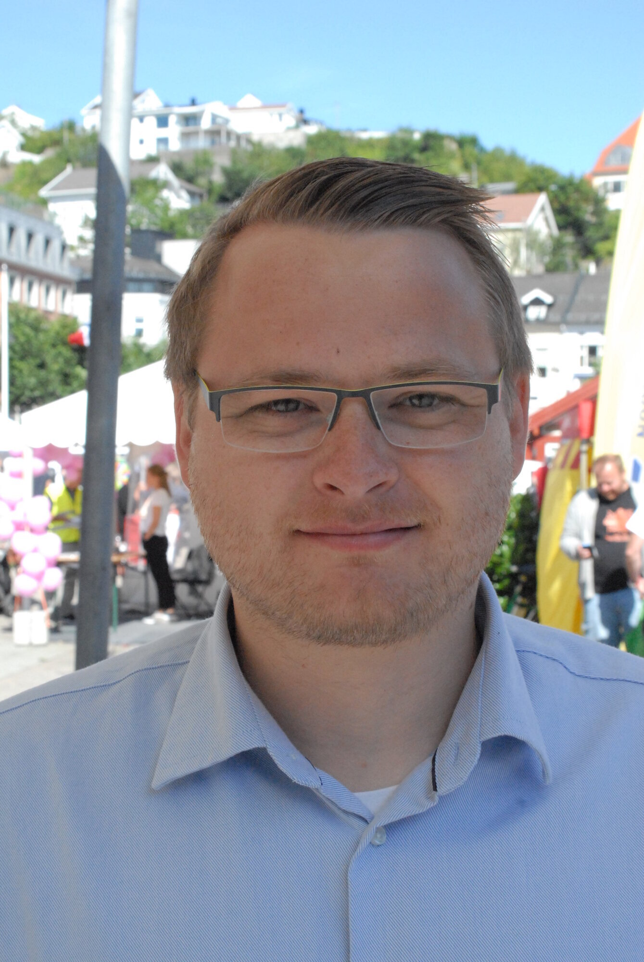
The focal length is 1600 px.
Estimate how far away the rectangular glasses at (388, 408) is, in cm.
81.2
